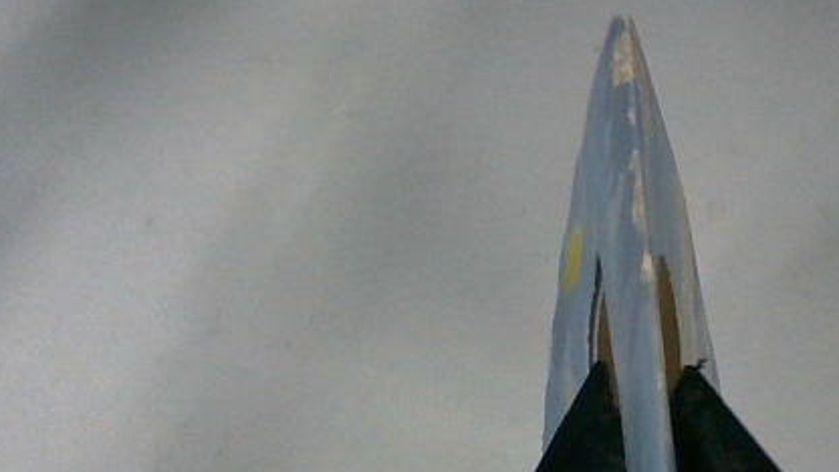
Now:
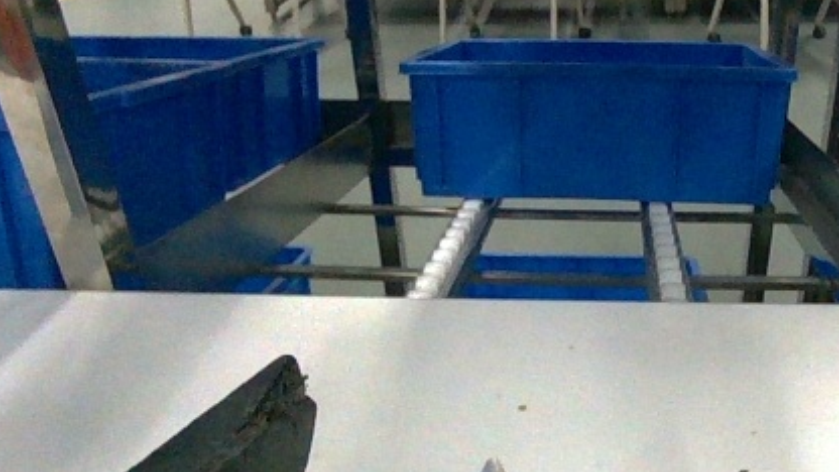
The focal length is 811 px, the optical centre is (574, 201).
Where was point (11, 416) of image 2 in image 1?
[2, 50]
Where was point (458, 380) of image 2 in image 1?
[545, 27]
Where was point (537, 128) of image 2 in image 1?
out of view
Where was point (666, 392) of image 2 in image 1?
[838, 55]
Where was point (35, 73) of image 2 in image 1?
out of view
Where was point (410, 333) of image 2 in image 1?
out of view
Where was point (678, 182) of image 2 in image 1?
out of view
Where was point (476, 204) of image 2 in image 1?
out of view
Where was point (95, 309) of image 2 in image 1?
out of view
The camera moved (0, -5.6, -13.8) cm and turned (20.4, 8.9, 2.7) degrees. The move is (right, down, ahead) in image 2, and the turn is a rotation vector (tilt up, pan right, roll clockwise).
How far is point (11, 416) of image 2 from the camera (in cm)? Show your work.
Same point in image 1: (2, 50)
Lens distortion: too large to triangulate
Depth by eye ≈ 48.3 cm
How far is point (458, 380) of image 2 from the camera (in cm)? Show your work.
Same point in image 1: (545, 27)
Lens distortion: small
Corrected for the turn = (545, 27) rotated by (-20.4, -8.9, -2.7) degrees = (416, 324)
Parallax in y = 324 - 380 = -56 px
Pixels from centre = 324 - 201 = 123 px
Depth = (focal length · move down - pixels from centre · move ahead) / parallax = (811 · (-5.6) - 123 · (-13.8)) / (-56) = (-4541.6 - (-1697.4)) / (-56) = -2844.2 / (-56) = 50.8 cm
